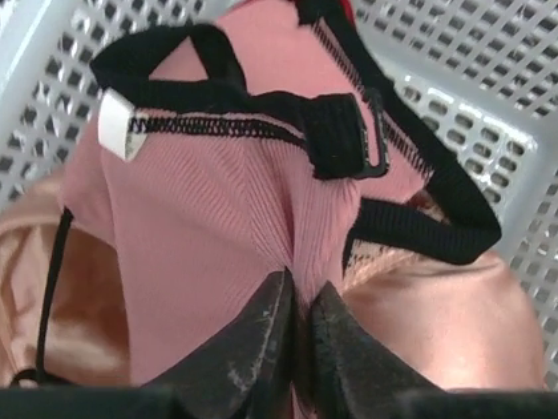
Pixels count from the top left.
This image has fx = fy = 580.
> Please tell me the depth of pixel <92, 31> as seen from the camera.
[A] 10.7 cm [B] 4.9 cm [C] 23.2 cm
C
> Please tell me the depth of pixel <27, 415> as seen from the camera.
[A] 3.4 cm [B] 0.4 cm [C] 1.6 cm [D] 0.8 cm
A
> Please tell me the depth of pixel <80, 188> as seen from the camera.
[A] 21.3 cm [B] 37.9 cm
A
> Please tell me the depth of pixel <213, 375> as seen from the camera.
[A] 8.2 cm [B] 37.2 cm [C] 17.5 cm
A
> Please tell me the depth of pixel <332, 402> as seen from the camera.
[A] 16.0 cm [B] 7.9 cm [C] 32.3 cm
B
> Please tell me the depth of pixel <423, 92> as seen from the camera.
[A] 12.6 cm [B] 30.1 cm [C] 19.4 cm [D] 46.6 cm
B
